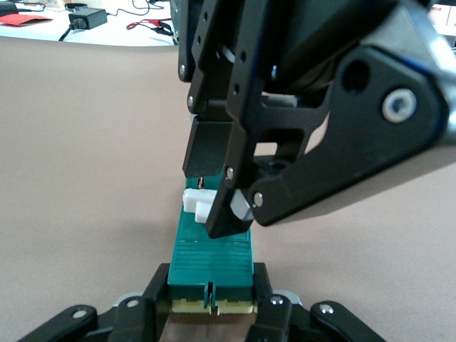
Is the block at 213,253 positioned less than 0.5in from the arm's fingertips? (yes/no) no
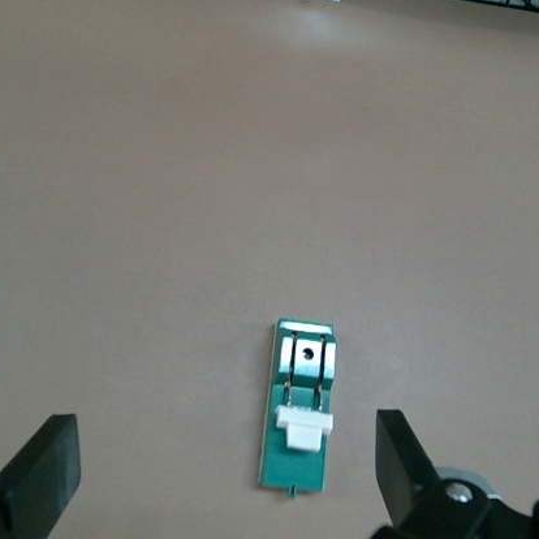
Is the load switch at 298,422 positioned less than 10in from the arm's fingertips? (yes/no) yes
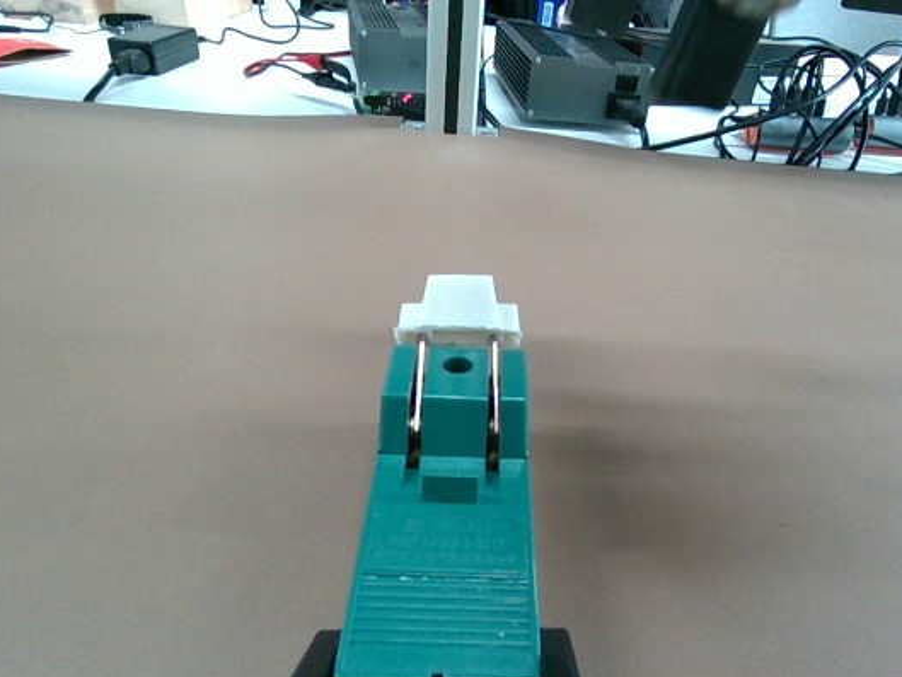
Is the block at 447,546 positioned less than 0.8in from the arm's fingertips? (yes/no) no
